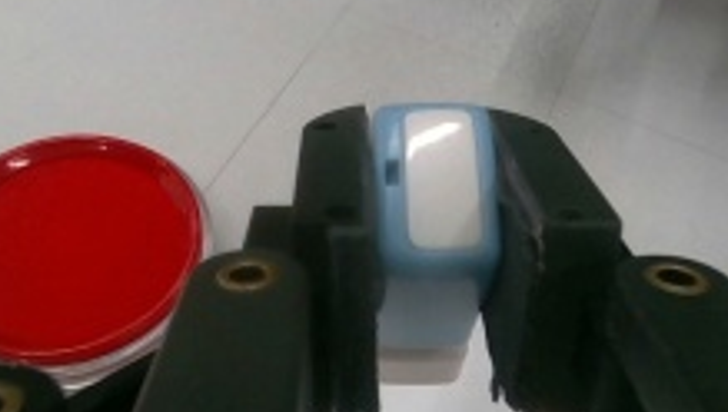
The range from the camera to the spot at pixel column 593, row 71 is 0.291m.
The spot at pixel column 613, row 98 is at a depth of 0.283m.
The depth of the spot at pixel column 354, row 363 is 0.086m.
The straight-line distance between the spot at pixel column 526, row 81 and the spot at pixel column 593, row 71 is 0.030m.
The distance from the camera to the spot at pixel column 513, row 44 is 0.296m.
The front-to-back separation from the spot at pixel column 420, row 270 back to the spot at pixel column 526, row 81 is 0.187m.
